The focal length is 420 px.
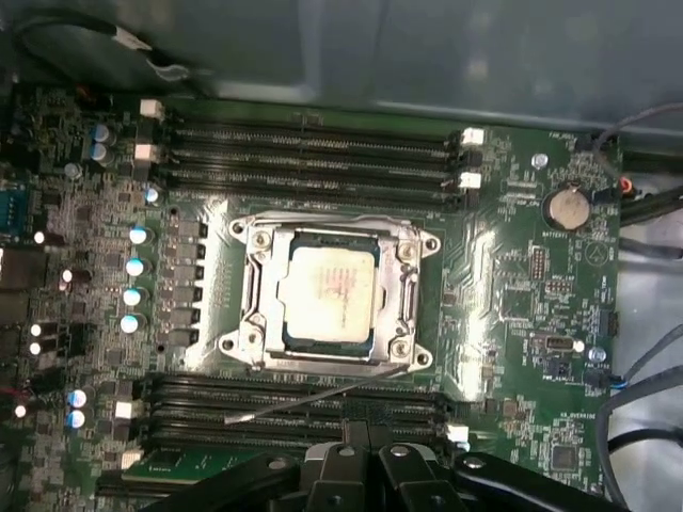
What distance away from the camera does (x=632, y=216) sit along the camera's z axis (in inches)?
8.84

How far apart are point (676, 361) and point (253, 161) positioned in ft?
0.817

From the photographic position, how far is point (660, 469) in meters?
0.224

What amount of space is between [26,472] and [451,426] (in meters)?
0.202

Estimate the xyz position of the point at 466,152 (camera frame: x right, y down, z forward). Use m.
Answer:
(0.058, -0.050, 0.194)

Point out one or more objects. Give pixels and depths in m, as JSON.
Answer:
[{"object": "cpu", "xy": [329, 291], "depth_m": 0.199}, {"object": "green motherboard", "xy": [512, 321], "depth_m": 0.211}]

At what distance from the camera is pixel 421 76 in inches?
6.93

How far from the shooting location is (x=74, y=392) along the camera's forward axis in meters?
0.192

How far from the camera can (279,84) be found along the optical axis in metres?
0.201

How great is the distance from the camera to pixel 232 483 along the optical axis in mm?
94

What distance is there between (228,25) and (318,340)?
0.137 meters

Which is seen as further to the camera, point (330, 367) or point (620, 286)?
point (620, 286)

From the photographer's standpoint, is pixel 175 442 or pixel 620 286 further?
pixel 620 286

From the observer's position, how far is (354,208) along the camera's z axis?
8.19 inches

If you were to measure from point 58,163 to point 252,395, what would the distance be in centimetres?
14.8

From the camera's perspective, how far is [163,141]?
0.195 metres

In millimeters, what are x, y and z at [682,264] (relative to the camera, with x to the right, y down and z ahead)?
(188, 2, 230)
